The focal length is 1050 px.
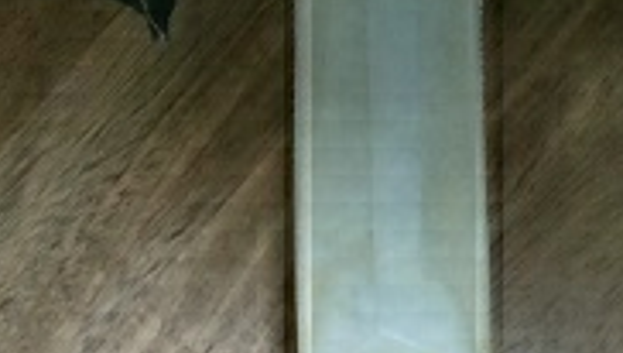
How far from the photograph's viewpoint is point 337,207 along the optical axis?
0.659 ft

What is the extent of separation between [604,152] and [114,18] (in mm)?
100

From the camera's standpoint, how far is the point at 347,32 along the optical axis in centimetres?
20.7

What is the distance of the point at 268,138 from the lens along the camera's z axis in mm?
211

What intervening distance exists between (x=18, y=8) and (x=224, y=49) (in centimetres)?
4.3

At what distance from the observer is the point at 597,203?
0.682 ft

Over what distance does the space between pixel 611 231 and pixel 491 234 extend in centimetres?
2.2

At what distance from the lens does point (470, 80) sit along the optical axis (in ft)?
0.677

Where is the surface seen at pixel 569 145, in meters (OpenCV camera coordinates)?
(0.050, -0.006, 0.210)

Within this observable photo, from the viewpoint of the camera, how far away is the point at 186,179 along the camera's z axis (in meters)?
0.209

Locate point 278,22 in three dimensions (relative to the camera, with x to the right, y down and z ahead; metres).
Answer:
(-0.007, -0.031, 0.215)

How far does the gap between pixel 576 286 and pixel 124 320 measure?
0.087 m

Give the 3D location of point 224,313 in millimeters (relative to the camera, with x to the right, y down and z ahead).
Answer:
(-17, 27, 205)

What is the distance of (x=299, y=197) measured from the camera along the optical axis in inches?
7.99

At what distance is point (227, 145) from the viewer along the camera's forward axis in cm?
21.0

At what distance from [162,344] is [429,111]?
6.8cm

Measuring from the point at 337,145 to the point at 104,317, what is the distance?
0.057 m

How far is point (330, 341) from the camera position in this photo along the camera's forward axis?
196mm
